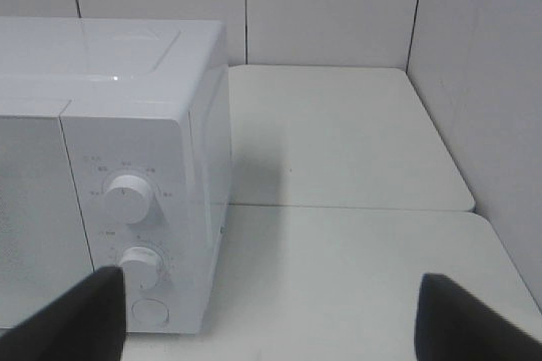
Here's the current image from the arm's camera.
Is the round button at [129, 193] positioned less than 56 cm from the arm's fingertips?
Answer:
yep
